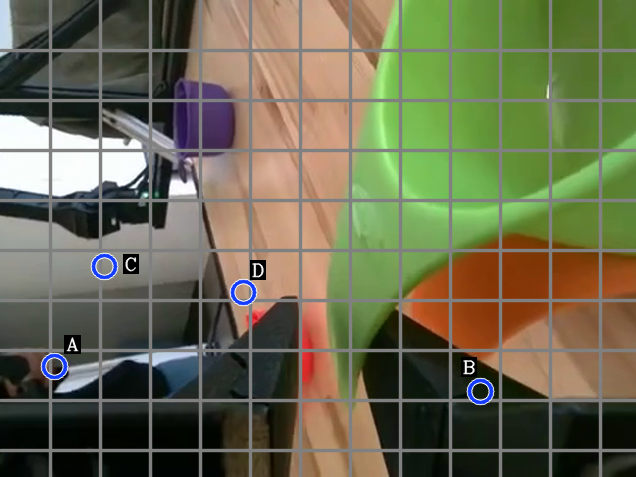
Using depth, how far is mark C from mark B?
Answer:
Approx. 3.692 m
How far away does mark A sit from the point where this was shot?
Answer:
Approx. 0.612 m
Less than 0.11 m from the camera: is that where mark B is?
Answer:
Yes
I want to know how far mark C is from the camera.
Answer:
Approx. 3.317 m
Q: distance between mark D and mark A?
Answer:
Approx. 0.388 m
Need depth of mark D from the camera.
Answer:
Approx. 0.431 m
